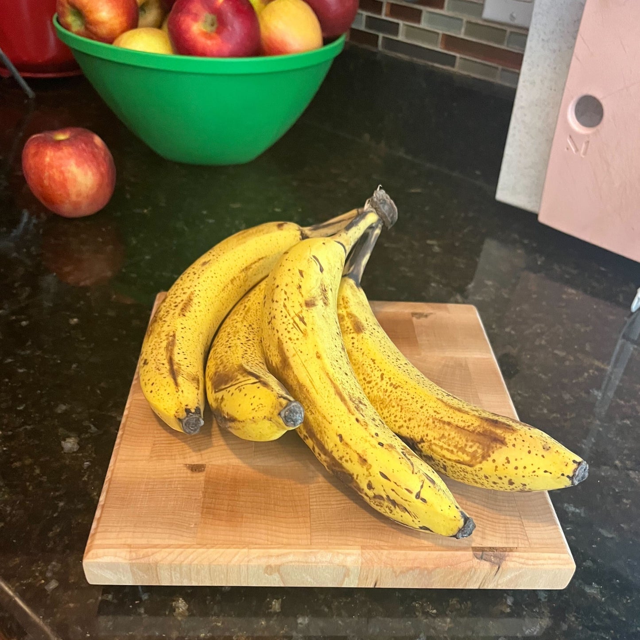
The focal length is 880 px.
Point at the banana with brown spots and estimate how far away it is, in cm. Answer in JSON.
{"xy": [339, 388], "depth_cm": 49.4}
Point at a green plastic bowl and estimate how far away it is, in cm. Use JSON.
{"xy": [202, 98], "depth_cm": 71.5}
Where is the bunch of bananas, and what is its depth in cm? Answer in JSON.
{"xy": [331, 374], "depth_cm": 49.9}
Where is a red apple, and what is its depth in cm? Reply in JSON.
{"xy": [68, 171], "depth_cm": 70.5}
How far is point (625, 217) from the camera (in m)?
0.665
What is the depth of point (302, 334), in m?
0.515
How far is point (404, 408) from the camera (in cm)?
51.7
